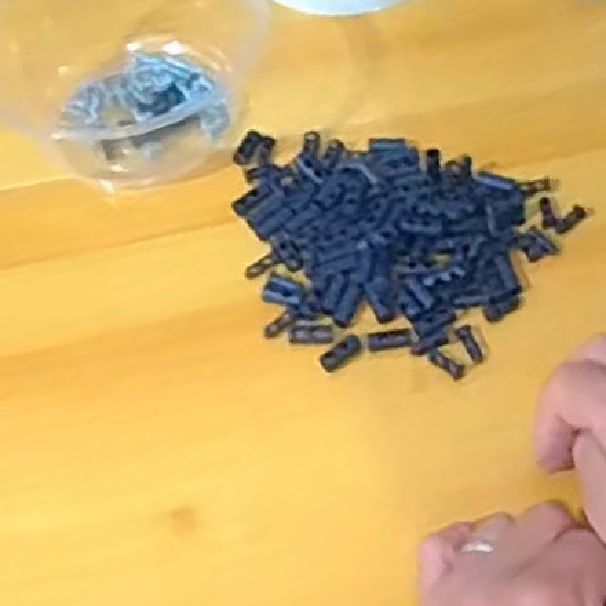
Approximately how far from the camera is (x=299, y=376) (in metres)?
0.42

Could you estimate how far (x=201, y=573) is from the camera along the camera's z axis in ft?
1.26

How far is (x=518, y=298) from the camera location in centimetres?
42.9

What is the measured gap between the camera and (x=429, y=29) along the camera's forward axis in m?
0.52

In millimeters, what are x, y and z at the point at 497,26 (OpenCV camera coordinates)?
(99, -141, 515)

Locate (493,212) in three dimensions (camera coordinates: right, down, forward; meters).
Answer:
(0.084, -0.040, 0.447)

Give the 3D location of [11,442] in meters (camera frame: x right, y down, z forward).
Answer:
(-0.108, 0.052, 0.407)

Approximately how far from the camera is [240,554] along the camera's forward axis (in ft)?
1.28

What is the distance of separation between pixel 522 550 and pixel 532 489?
0.06m

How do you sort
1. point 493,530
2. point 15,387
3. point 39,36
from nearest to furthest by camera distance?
point 493,530
point 15,387
point 39,36

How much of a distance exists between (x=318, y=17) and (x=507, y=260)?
0.19 meters

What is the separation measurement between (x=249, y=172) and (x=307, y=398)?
12.1 cm

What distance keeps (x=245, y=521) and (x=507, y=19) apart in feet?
0.94

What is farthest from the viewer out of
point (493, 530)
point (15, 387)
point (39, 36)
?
point (39, 36)

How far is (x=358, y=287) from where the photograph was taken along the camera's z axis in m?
0.44

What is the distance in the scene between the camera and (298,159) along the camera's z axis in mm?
482

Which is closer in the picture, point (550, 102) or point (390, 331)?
point (390, 331)

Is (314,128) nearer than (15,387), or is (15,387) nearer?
(15,387)

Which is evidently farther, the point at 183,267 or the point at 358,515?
the point at 183,267

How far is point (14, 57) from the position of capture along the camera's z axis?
54.5 cm

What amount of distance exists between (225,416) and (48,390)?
7.0cm

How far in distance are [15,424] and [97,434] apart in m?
0.03

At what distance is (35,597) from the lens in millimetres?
379
